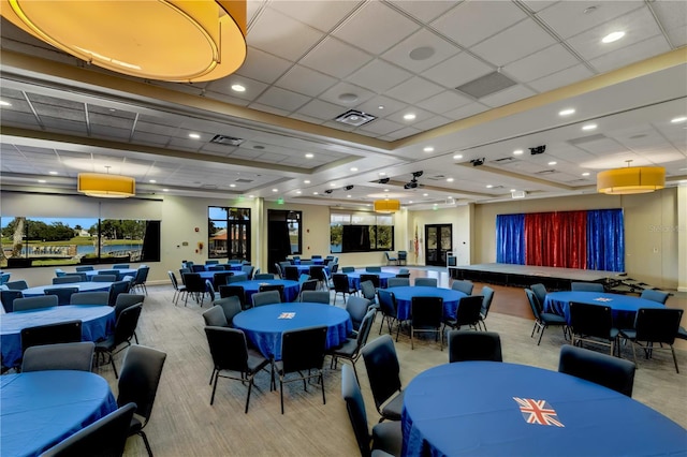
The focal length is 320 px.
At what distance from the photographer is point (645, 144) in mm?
6473

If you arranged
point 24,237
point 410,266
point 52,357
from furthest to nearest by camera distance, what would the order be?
point 410,266 → point 24,237 → point 52,357

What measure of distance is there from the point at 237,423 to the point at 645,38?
557 cm

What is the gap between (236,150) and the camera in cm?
719

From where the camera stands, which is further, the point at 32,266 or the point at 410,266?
the point at 410,266

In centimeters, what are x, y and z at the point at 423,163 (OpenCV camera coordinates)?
(190, -154, 756)

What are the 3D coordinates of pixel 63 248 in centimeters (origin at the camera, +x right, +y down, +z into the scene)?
(-977, 69, 1114)

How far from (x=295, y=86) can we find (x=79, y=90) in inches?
104

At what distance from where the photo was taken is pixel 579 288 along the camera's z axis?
668cm

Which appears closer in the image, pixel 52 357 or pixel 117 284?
pixel 52 357

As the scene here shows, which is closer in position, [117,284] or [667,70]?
[667,70]

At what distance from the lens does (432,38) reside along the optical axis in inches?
125

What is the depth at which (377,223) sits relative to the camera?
1967cm

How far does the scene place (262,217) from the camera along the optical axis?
14.5m

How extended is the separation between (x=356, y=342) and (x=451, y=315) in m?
2.24

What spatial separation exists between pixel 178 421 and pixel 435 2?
183 inches

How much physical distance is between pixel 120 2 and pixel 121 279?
336 inches

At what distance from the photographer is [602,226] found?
12.2m

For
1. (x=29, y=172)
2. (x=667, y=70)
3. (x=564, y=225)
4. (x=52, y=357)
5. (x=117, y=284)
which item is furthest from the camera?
(x=564, y=225)

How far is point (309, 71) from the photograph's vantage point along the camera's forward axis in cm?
381

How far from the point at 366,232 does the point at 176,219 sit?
10363 mm

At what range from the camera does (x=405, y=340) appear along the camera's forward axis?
18.8ft

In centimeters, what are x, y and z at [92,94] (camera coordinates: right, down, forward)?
(-317, -169, 404)
